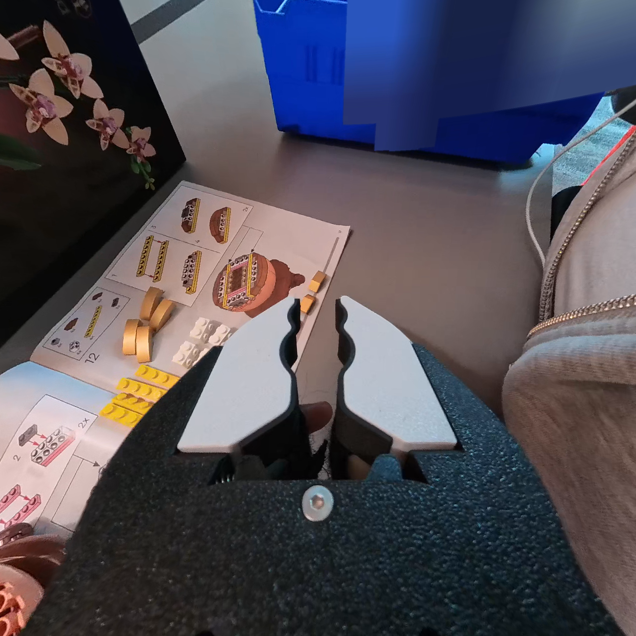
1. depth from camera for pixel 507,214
Around 26.6 cm
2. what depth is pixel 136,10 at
Around 41.8 cm
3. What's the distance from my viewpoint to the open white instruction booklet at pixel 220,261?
Around 22.8 cm
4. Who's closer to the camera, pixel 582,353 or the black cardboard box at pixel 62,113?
Pixel 582,353
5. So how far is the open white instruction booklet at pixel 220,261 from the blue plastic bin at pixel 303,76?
Around 18.5 cm
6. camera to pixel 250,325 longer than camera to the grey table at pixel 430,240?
Nope
